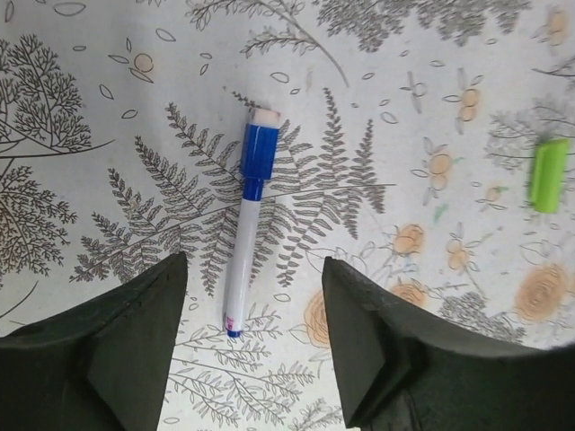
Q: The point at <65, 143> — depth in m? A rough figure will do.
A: 0.15 m
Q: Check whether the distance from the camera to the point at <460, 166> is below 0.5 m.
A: yes
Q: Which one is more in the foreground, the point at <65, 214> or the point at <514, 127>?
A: the point at <65, 214>
